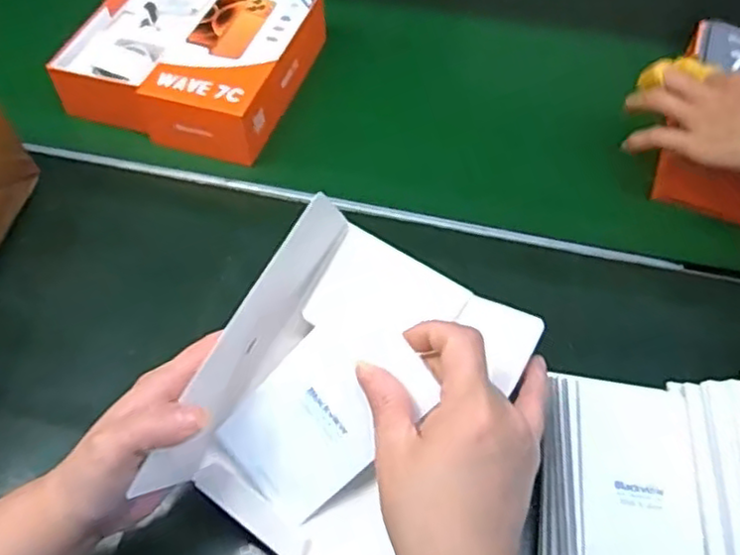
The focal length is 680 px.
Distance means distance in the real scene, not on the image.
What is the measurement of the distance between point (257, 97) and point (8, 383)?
27.8cm

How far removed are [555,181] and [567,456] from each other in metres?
0.263

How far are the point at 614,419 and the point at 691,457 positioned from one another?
47 mm

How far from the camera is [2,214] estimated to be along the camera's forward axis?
0.512 m

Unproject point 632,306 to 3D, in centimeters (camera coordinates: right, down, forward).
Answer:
(18.1, 2.0, 47.0)

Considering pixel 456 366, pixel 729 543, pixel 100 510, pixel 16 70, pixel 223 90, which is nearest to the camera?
pixel 456 366

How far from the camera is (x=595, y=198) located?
55.5 centimetres

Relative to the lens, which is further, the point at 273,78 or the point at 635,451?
the point at 273,78

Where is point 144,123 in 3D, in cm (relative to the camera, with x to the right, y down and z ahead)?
(-18.8, -12.9, 56.8)

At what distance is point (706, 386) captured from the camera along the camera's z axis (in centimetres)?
39.8

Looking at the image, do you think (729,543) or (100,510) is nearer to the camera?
(100,510)

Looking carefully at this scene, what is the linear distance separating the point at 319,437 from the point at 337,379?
0.034 m

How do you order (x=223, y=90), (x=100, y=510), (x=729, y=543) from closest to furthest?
(x=100, y=510)
(x=729, y=543)
(x=223, y=90)

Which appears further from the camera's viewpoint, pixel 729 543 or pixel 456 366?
pixel 729 543

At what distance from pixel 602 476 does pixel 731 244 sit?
0.834ft

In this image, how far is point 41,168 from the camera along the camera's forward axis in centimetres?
56.3

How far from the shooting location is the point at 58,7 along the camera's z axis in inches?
30.04

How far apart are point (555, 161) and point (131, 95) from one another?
1.161 ft

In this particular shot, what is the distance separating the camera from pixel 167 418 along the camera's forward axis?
0.302 m

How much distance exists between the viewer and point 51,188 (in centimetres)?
55.5

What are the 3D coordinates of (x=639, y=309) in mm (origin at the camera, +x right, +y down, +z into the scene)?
(185, 22, 468)

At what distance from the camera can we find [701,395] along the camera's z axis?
0.398m

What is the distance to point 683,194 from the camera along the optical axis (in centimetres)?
55.2
